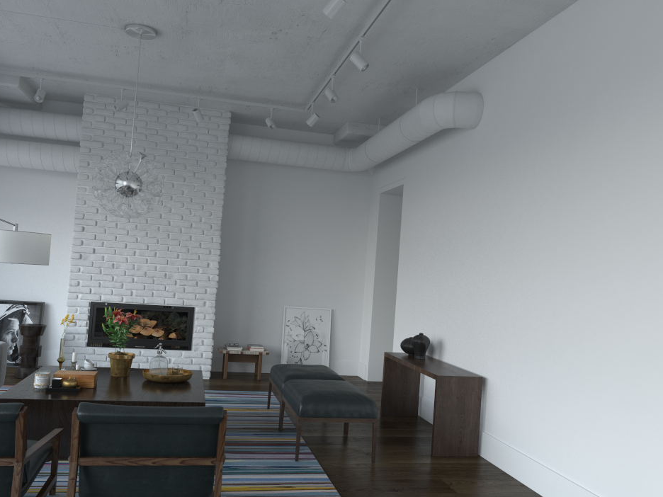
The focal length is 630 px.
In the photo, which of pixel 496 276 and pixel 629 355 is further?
pixel 496 276

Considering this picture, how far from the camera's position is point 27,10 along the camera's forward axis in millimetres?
4960

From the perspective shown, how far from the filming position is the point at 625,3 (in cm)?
361

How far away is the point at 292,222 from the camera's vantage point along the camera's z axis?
834 centimetres

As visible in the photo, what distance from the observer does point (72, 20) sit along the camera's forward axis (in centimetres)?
508

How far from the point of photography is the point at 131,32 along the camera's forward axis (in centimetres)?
517

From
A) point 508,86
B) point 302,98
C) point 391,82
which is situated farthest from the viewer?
point 302,98

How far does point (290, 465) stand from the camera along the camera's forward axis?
14.1 feet

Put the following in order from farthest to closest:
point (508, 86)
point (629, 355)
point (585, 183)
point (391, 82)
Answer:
point (391, 82)
point (508, 86)
point (585, 183)
point (629, 355)

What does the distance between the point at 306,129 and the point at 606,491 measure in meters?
5.98

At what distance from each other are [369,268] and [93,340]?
352 cm

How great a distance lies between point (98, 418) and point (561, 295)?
282 cm

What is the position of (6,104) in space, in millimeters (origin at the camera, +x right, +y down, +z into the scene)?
(-3853, -1706, 7516)

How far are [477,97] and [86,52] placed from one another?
3.56 metres

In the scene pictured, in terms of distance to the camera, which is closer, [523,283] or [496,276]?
[523,283]

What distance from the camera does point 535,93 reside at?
4523 mm

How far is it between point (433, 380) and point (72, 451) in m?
3.85

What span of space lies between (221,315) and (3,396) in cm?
411

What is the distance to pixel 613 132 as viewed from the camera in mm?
3618

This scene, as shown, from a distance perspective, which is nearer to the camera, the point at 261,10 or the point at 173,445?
the point at 173,445

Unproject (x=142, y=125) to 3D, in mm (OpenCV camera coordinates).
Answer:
(-2203, -1434, 7382)

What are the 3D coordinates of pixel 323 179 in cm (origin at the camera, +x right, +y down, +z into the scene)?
(-11, -93, 845)

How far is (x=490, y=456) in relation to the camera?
471 cm
